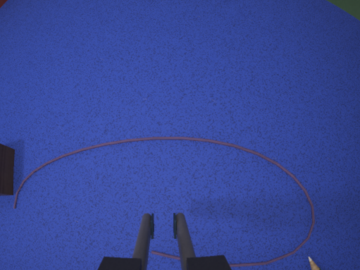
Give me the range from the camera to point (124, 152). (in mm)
Maybe 219 millimetres.
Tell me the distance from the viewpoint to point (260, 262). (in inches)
Depth: 6.9 inches.
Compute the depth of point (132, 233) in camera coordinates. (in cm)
It's 19.1 centimetres away.
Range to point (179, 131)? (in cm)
Looks like 22.4 centimetres.
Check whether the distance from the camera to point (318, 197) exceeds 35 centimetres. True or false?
false
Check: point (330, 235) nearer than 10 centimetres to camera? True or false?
false
